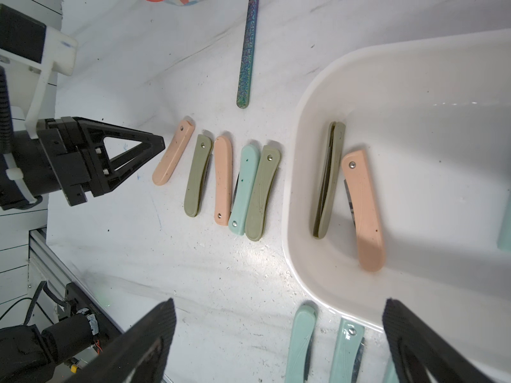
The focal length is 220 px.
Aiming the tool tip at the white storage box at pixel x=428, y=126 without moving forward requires 121 mm to the right and 54 mm up.
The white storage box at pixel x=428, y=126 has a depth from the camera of 176 mm.
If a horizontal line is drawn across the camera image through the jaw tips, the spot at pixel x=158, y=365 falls below it.
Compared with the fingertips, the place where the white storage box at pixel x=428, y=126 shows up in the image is higher.
